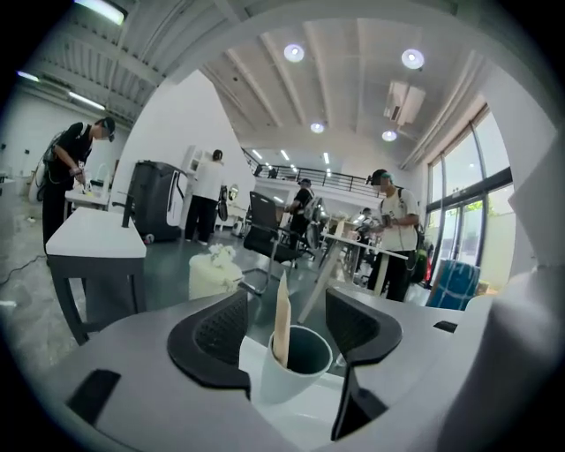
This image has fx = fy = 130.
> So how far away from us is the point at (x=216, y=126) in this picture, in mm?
The point at (x=216, y=126) sits about 2738 millimeters away.
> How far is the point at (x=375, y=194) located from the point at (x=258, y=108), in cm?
Just about 666.3 centimeters.
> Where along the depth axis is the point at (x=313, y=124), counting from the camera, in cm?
455.9 centimeters.
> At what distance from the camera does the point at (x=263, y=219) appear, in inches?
57.9 inches from the camera.
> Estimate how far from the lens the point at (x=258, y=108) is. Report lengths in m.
4.976 meters, roughly.
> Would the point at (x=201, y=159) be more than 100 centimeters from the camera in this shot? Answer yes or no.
Yes
